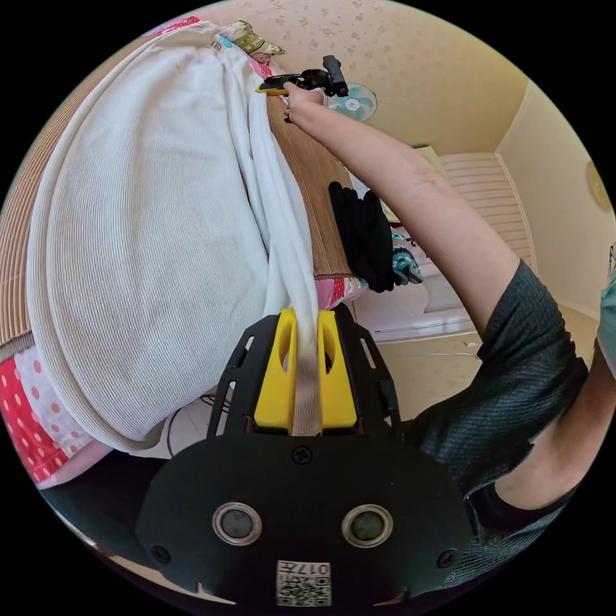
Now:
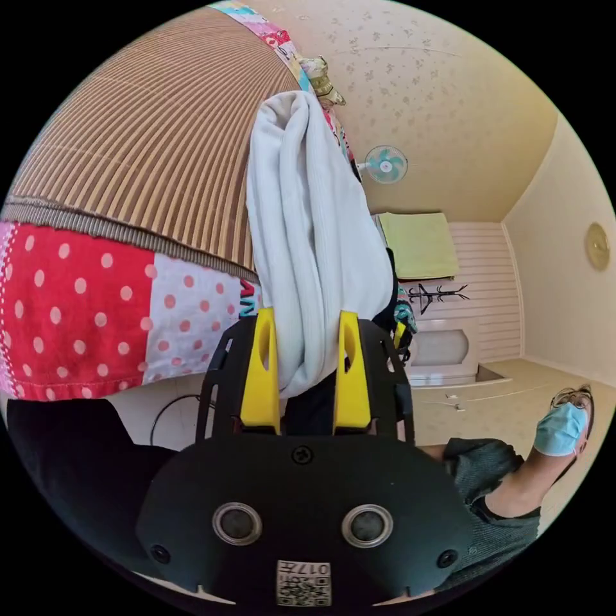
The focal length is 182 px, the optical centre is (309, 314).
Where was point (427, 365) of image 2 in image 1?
[441, 310]
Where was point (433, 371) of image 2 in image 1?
[449, 315]
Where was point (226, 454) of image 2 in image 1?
on the gripper
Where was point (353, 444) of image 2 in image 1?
on the gripper
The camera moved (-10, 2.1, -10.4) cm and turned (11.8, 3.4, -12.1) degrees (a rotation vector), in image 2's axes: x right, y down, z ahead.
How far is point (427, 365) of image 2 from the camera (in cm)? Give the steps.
Match in image 1: (441, 310)
Lens distortion: too large to triangulate
Estimated depth ~ 223.9 cm
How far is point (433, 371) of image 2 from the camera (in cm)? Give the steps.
Match in image 1: (449, 315)
Lens distortion: too large to triangulate
Estimated depth ~ 218.7 cm
